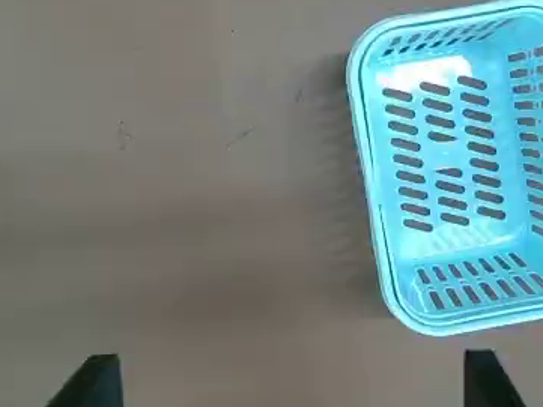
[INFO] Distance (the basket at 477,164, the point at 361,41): 23.4 centimetres
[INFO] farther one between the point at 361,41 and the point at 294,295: The point at 294,295
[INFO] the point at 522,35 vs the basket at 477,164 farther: The basket at 477,164
